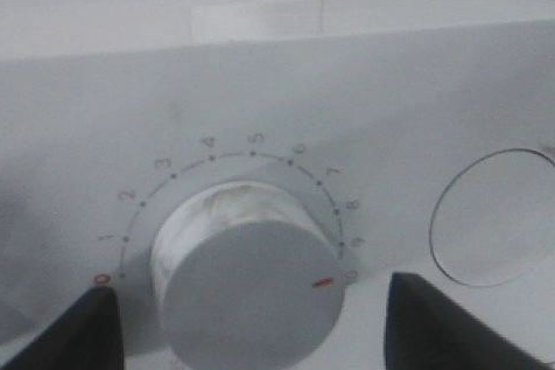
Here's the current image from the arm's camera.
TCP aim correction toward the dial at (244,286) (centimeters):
right: 0.1; up: 1.3
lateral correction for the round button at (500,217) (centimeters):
right: 6.0
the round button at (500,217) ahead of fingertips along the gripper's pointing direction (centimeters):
1.9
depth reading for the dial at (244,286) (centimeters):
11.0
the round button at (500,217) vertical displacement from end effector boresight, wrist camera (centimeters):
up: 1.5
